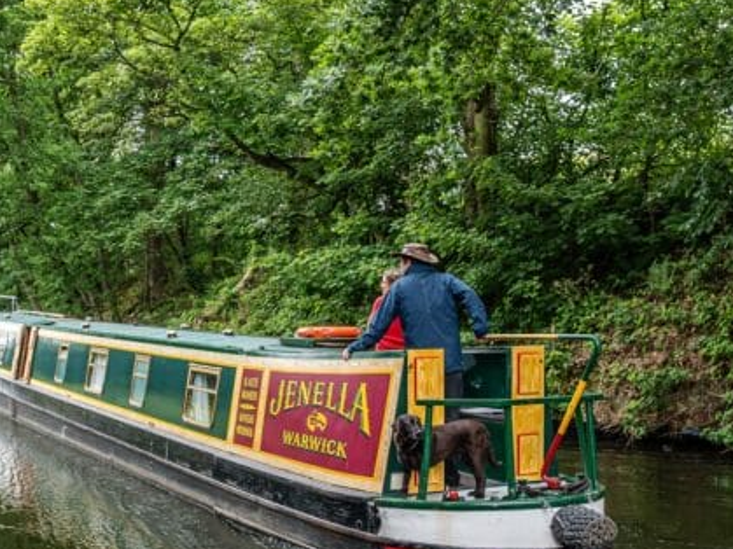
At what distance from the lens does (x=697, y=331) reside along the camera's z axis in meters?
10.7

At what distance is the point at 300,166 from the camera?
16790 mm

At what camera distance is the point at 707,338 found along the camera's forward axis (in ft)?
34.0

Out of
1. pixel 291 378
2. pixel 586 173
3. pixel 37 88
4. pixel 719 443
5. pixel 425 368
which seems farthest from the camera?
pixel 37 88

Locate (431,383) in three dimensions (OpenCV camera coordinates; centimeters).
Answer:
(43, 79, 608)

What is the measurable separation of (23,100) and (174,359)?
14086 millimetres

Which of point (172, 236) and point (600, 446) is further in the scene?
point (172, 236)

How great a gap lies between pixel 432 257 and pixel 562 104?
8562 millimetres

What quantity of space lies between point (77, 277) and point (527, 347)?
1721cm

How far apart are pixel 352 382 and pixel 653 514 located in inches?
115

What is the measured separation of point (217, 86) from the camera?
16.2m

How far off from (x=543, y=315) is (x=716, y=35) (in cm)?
433

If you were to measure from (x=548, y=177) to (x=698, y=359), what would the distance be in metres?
4.38

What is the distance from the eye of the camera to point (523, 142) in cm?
1409

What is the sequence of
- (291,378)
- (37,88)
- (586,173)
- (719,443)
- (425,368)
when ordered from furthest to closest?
(37,88)
(586,173)
(719,443)
(291,378)
(425,368)

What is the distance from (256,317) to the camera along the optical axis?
52.6 feet

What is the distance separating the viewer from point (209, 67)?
52.7 feet

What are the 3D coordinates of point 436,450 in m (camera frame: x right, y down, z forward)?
(0.46, 1.25, 5.96)

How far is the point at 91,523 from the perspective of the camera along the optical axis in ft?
24.5

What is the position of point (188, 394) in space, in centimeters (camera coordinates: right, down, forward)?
(-189, 126, 855)

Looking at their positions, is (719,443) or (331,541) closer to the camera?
(331,541)

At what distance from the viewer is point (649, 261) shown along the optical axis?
12.4m
